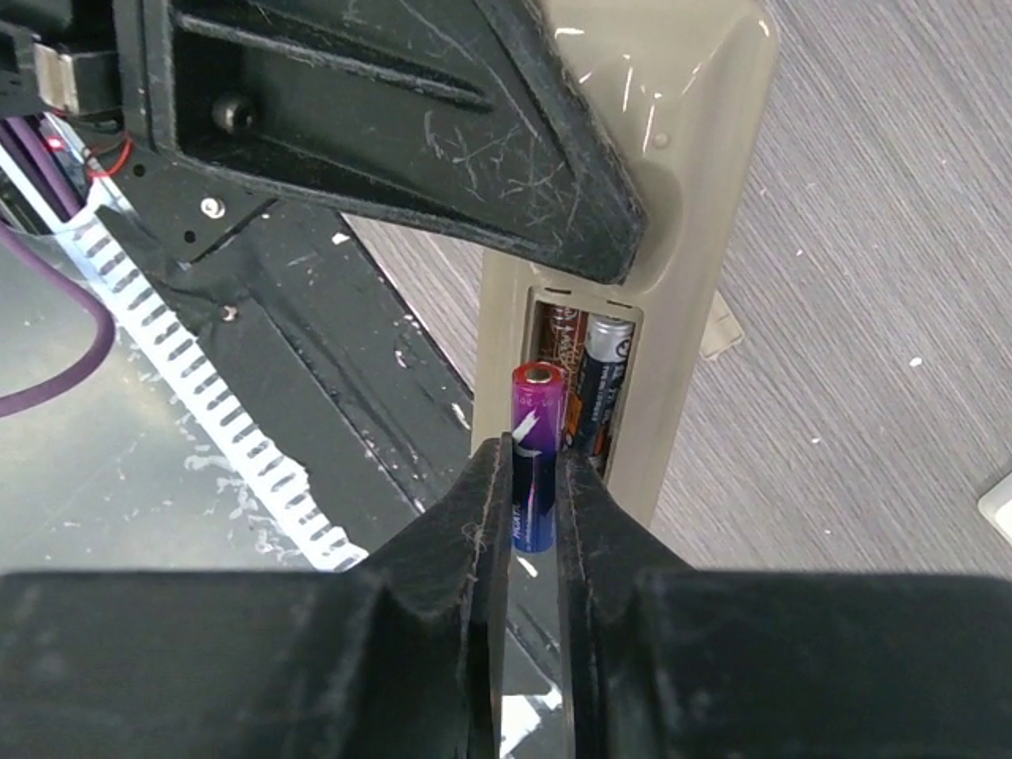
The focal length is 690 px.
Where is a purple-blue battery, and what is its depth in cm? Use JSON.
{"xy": [536, 378], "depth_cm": 13.5}
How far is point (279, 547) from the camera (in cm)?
37.1
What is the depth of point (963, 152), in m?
0.32
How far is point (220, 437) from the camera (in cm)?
36.3
